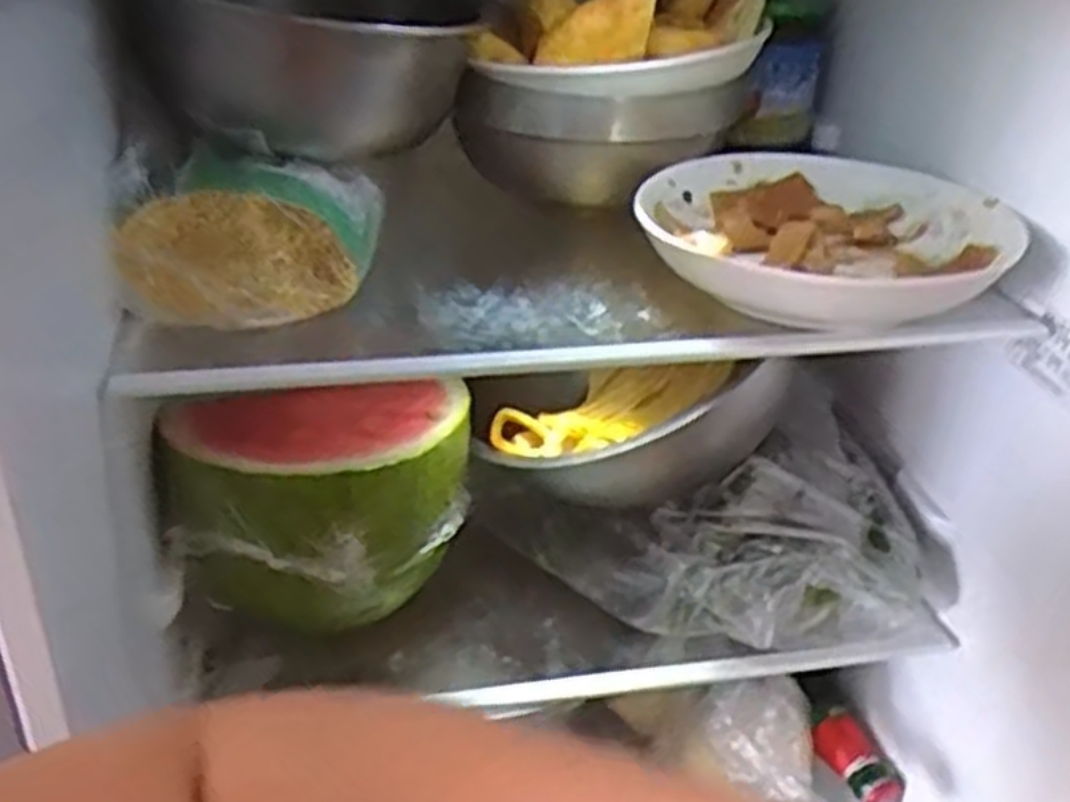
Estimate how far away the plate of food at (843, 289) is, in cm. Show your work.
Edge pixels: (648, 241), (1030, 241)
Actual span ≈ 19.8 cm
Apparent span = 1030 − 648 = 382 px
Focal length ≈ 1070 px
Depth = focal length × actual span ÷ apparent span = 1070 × 19.8 ÷ 382 = 55.5 cm
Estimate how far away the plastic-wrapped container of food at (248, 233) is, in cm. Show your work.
Edge pixels: (110, 233), (380, 233)
Actual span ≈ 12.5 cm
Apparent span = 380 − 110 = 270 px
Depth = focal length × actual span ÷ apparent span = 1070 × 12.5 ÷ 270 = 49.5 cm
